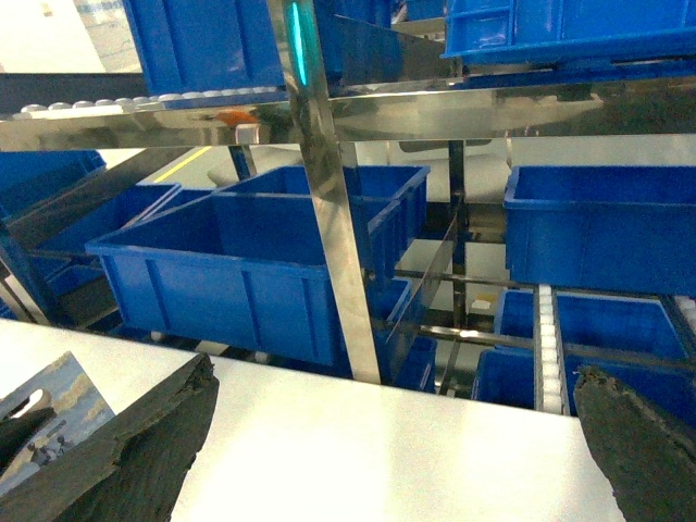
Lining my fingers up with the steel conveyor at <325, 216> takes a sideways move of 0.042 m left.
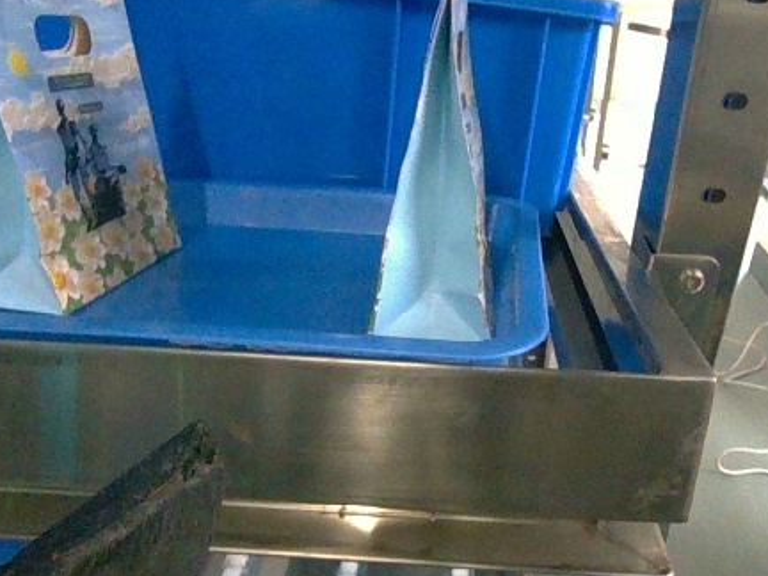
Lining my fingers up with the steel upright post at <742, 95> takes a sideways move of 0.129 m right.
